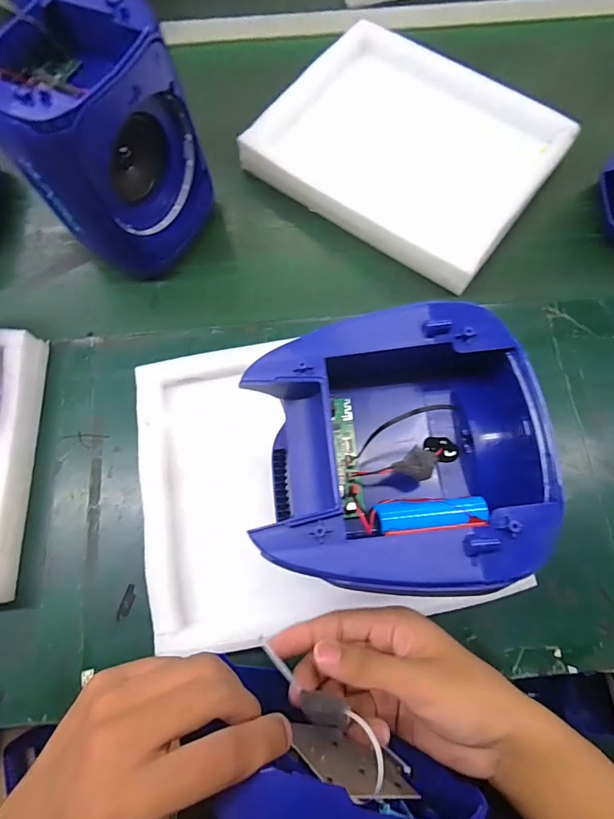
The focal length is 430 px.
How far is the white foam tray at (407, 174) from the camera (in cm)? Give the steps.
Endpoints: (288, 86), (517, 220)
Physical size ~ 36.6 cm
Size in pixels = sqrt((517 - 288)**2 + (220 - 86)**2) = 265 px
Distance = focal length * physical size / size in pixels = 430 * 36.6 / 265 = 59.4 cm
